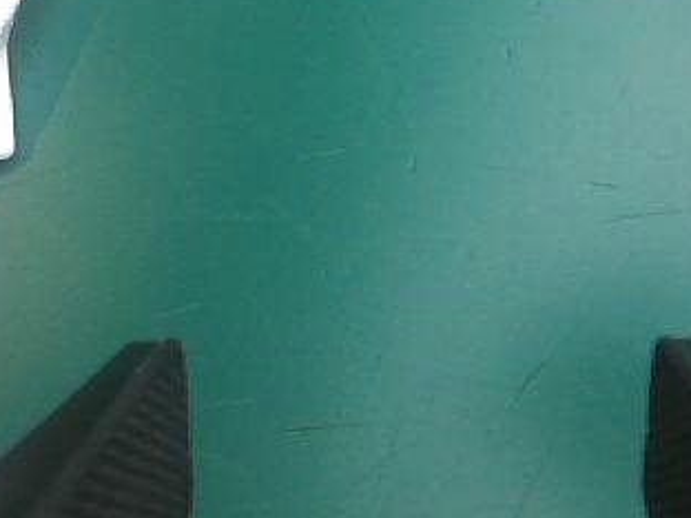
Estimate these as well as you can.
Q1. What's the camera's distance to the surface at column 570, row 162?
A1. About 0.300 metres.

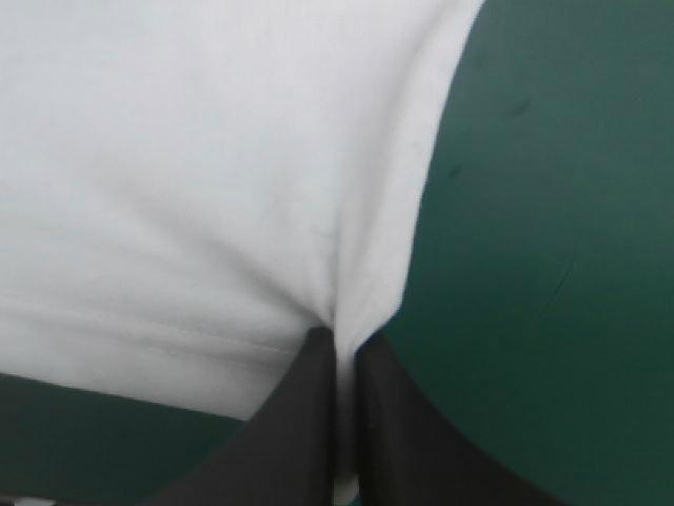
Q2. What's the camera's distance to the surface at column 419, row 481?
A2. About 0.064 metres.

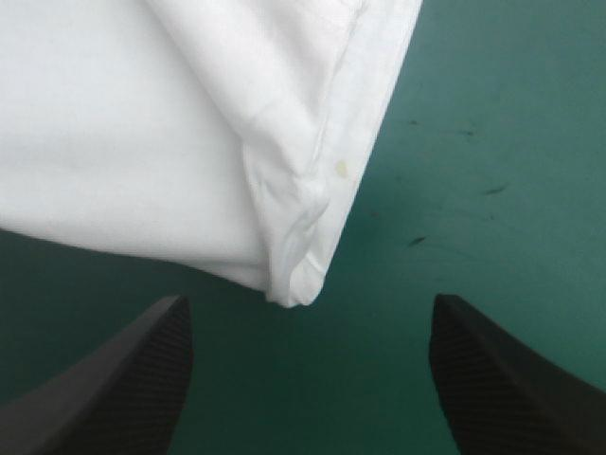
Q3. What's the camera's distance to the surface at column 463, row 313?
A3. About 0.106 metres.

